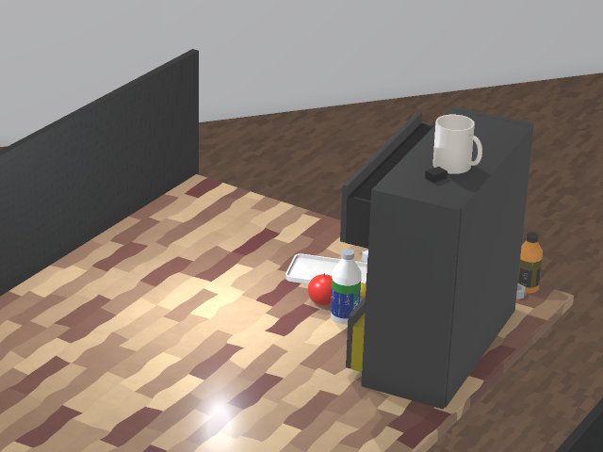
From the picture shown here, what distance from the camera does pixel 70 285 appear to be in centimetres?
416.1

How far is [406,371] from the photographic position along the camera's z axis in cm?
373.5

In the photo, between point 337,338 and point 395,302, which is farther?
point 337,338

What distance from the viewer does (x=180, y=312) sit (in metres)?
4.067

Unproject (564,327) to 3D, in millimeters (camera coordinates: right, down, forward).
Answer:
(905, 348, 5861)

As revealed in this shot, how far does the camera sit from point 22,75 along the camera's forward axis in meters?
6.874

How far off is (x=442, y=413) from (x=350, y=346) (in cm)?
25.7

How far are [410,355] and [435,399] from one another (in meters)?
0.116

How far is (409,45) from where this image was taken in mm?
7426

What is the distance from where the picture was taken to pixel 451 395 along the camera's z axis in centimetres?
376.5

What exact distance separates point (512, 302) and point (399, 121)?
3300 mm

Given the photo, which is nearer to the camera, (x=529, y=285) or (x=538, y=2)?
(x=529, y=285)

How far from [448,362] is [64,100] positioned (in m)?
3.633

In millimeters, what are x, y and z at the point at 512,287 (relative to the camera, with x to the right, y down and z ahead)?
(498, 146, 4037)

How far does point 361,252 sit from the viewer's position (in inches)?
171.11

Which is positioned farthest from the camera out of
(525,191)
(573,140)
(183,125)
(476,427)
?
(573,140)

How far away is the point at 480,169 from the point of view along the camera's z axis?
3.674m
